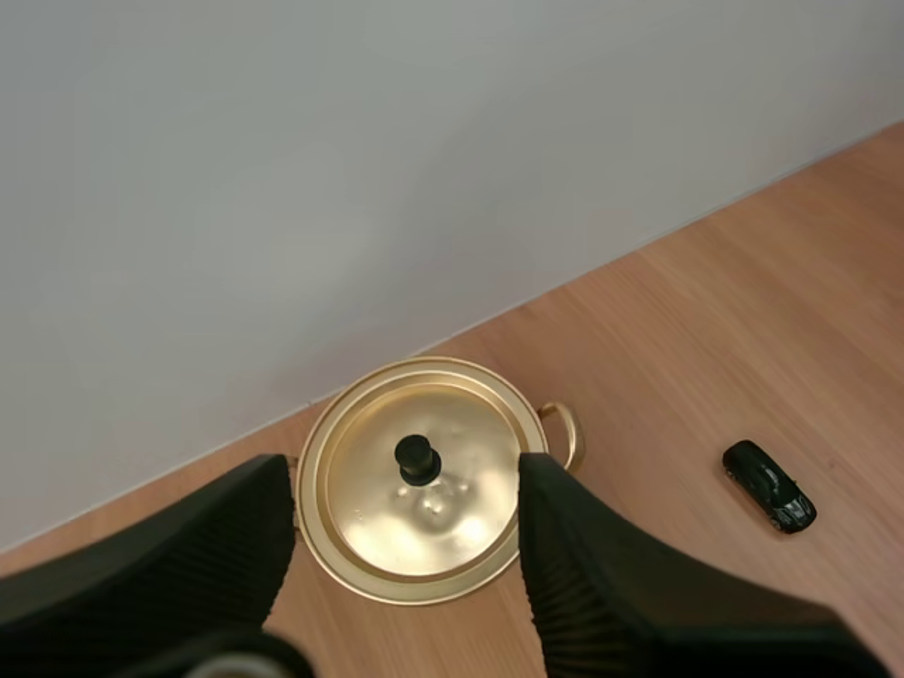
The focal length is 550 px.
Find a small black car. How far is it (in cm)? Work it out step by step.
Pixel: (770, 486)
Edge pixels: (755, 499), (784, 472)
Apparent size = √((784 − 755)² + (499 − 472)²) = 40 px
Real size ≈ 2.7 cm
Depth = focal length × real size ÷ apparent size = 550 × 2.7 ÷ 40 = 37.1 cm
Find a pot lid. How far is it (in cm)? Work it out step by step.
Pixel: (459, 495)
Edge pixels: (381, 602), (449, 357)
Apparent size = √((449 − 381)² + (602 − 357)²) = 254 px
Real size ≈ 16.6 cm
Depth = focal length × real size ÷ apparent size = 550 × 16.6 ÷ 254 = 35.9 cm
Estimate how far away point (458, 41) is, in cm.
30.4
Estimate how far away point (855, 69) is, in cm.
48.7
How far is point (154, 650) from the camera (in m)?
0.073
